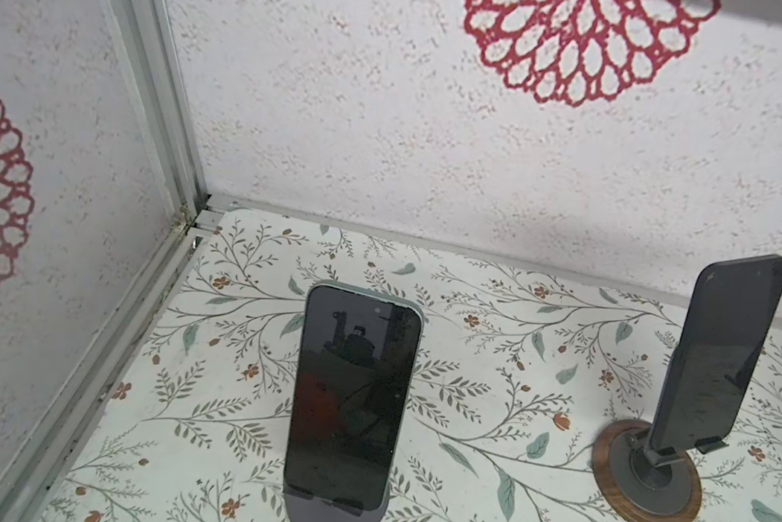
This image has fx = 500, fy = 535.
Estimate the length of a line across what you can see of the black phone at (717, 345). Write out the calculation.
Physical size ≈ 14.6 cm
Opposite edges: (679, 451), (749, 259)
Size in the image = √((749 - 679)² + (451 - 259)²) = 204 px
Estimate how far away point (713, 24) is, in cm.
40.7
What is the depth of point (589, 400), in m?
0.477
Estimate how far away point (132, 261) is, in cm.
55.0
